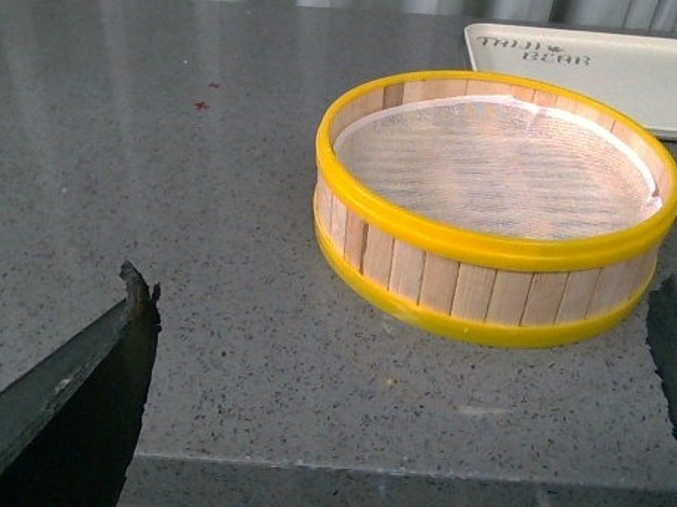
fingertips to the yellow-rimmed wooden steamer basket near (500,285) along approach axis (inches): 5.6
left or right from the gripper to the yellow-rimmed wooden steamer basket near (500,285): right
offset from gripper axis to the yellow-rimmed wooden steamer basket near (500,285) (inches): 2.6 right / 4.4 down
